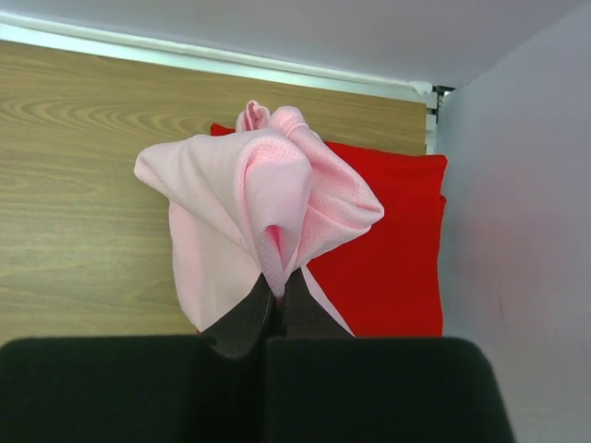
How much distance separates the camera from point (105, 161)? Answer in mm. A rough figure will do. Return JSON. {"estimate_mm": 366}
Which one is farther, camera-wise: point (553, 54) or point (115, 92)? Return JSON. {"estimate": "point (115, 92)"}
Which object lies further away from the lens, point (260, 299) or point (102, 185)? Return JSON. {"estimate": "point (102, 185)"}
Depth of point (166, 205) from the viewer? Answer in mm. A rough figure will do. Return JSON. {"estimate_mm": 375}
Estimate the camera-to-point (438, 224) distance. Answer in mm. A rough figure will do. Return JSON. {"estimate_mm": 410}
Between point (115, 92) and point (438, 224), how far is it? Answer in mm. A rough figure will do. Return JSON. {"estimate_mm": 375}
